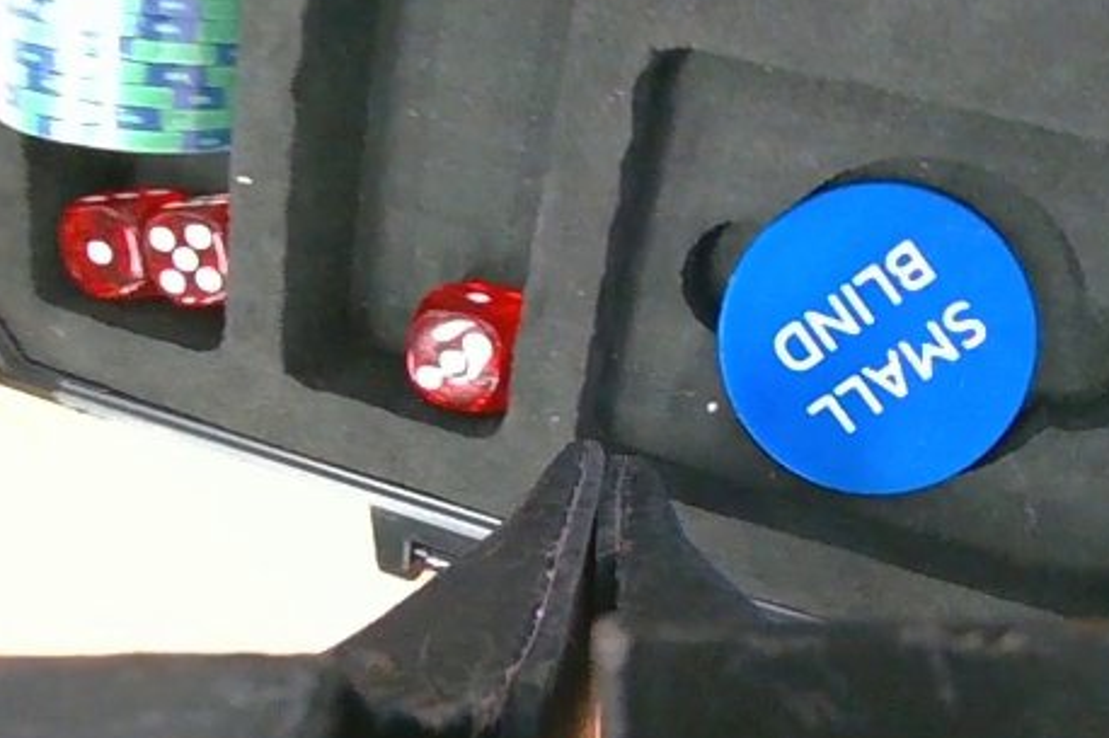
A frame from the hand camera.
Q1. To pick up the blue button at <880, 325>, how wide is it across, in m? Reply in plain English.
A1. The real-world width of the blue button at <880, 325> is close to 0.048 m.

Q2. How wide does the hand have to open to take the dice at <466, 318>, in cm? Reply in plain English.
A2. The dice at <466, 318> has a width of 1.8 cm.

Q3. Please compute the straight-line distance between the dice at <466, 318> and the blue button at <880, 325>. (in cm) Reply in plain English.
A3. The actual distance between the dice at <466, 318> and the blue button at <880, 325> is close to 6.6 cm.

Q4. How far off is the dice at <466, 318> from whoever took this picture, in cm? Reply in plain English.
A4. Looking through the camera, the dice at <466, 318> is about 17.0 cm away.

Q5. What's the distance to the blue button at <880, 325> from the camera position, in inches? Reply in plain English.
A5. The blue button at <880, 325> lies at roughly 6.3 in from the camera.

